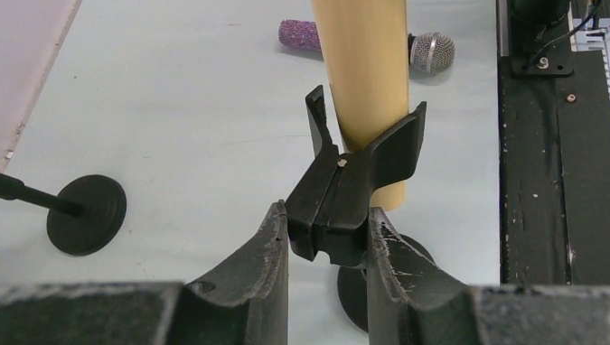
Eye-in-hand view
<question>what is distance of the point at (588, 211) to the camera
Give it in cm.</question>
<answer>38.3</answer>
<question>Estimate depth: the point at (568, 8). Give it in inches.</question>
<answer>17.8</answer>
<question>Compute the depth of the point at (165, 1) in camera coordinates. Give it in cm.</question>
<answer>67.2</answer>
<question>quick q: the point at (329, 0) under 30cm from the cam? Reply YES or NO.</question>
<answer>YES</answer>
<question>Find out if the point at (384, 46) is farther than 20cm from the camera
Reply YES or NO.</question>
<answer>NO</answer>
